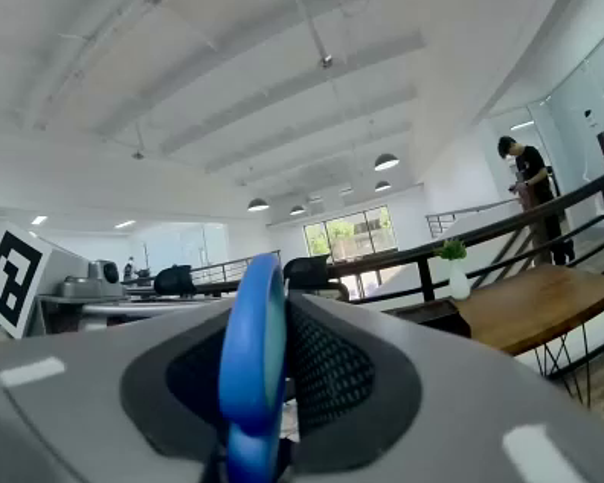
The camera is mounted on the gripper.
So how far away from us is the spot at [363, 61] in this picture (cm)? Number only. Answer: 299.3
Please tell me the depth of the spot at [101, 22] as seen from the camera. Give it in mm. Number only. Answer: 1042
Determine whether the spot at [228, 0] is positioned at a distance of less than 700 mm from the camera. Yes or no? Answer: no
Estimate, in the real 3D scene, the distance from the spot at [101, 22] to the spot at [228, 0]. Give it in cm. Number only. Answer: 135.8
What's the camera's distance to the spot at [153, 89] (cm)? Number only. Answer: 249.4
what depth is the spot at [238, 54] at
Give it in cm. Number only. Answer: 216.0
